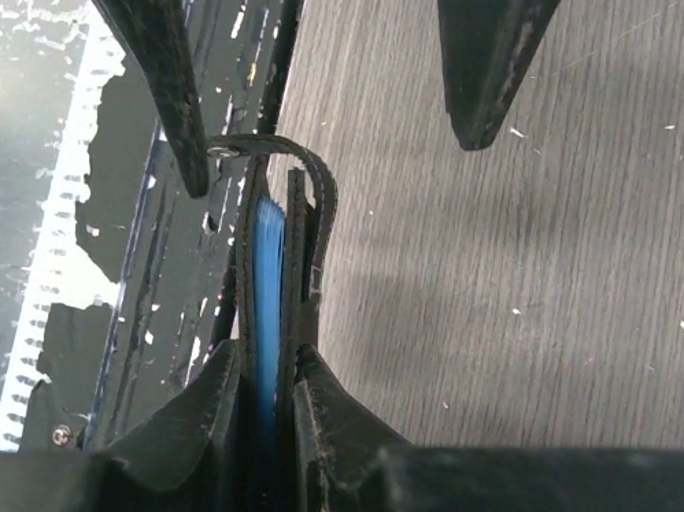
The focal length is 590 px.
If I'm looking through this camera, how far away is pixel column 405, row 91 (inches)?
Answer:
11.4
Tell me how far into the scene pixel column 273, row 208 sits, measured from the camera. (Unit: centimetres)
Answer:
12.0
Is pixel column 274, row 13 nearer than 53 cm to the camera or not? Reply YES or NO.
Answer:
YES
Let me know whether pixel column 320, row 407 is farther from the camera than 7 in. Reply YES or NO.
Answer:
NO
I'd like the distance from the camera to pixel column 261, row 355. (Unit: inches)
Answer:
4.5
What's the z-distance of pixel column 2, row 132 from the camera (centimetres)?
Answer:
35.4
